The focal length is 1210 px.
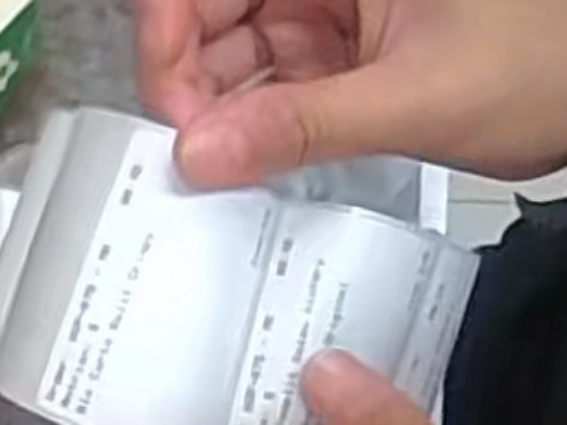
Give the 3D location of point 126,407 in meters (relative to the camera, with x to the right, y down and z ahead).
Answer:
(-0.031, 0.038, 0.239)

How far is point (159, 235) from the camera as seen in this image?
246 mm

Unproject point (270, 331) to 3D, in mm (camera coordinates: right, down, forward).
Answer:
(-3, 25, 256)

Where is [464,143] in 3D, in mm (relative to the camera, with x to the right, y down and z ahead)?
(39, -15, 263)

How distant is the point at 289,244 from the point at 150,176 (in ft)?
0.12

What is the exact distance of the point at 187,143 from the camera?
24.3 centimetres

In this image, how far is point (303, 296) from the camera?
25.8cm

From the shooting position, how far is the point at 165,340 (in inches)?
9.63

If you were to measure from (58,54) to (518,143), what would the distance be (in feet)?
1.13

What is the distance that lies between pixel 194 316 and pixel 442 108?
0.07m

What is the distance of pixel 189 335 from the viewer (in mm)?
248

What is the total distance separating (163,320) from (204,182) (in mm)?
29

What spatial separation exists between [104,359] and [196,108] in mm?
55

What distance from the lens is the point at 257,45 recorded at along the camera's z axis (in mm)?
283

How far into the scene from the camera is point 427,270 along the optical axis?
0.27 metres

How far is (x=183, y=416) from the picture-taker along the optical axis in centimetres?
24.4

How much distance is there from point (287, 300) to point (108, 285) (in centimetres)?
3.9

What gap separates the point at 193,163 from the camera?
24.5 centimetres
